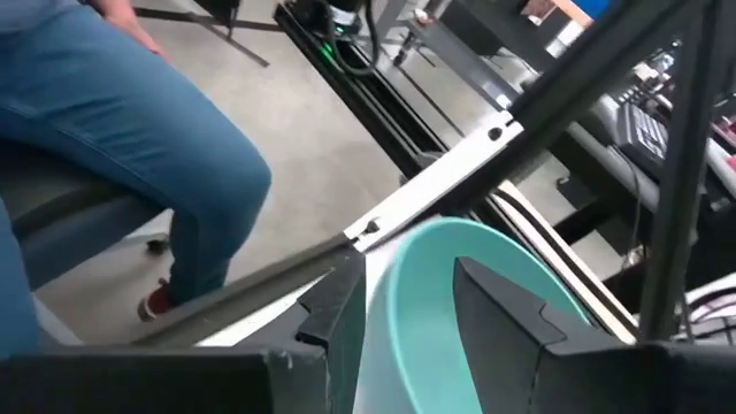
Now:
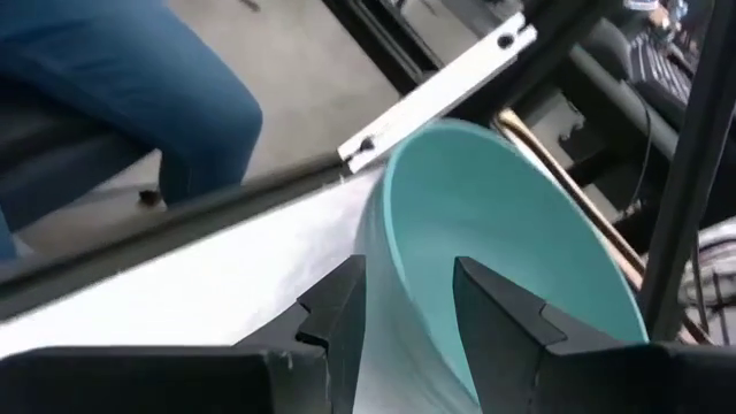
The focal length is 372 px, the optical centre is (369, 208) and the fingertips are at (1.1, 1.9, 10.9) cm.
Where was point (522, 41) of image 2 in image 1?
[511, 134]
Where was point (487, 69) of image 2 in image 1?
[479, 158]
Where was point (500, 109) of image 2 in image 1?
[494, 187]
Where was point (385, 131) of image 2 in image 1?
[388, 214]
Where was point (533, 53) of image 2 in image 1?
[521, 141]
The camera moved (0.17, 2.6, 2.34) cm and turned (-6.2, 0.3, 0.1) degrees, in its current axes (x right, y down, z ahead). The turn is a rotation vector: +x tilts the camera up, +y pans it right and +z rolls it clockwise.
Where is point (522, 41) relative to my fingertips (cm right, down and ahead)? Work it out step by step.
Same point in image 1: (511, 134)
Lens distortion: small
Corrected for the turn = (511, 134) rotated by (6.2, -0.3, -0.1) degrees = (513, 91)
Shift in y = 91 − 41 = 50 px
Pixels from centre = 91 − 208 = -117 px
Depth = (focal length × move down − pixels from centre × move ahead) ÷ shift = (372 × 2.6 − (-117) × 2.34) ÷ 50 = (967.2 − (-273.78)) ÷ 50 = 1240.98 ÷ 50 = 24.8 cm
Right of the camera ≈ 10.3 cm
Down from the camera ≈ -11.3 cm
From the fingertips = (right, down, depth) − fingertips = (10.3, -11.3, 24.8) − (1.1, 1.9, 10.9) = (9.2, -13.2, 13.9) cm
Between the fingers? no
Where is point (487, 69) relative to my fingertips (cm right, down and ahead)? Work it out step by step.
Same point in image 1: (479, 158)
Lens distortion: small
Corrected for the turn = (479, 158) rotated by (6.2, -0.3, -0.1) degrees = (479, 116)
Shift in y = 116 − 69 = 47 px
Pixels from centre = 116 − 208 = -92 px
Depth = (focal length × move down − pixels from centre × move ahead) ÷ shift = (372 × 2.6 − (-92) × 2.34) ÷ 47 = (967.2 − (-215.28)) ÷ 47 = 1182.48 ÷ 47 = 25.2 cm
Right of the camera = (x − centre x) × depth ÷ focal length = (487 − 369) × 25.2 ÷ 372 = 8.0 cm
Down from the camera = (y − centre y) × depth ÷ focal length = (69 − 208) × 25.2 ÷ 372 = -9.4 cm
From the fingertips = (right, down, depth) − fingertips = (8.0, -9.4, 25.2) − (1.1, 1.9, 10.9) = (6.9, -11.3, 14.3) cm
Between the fingers? no
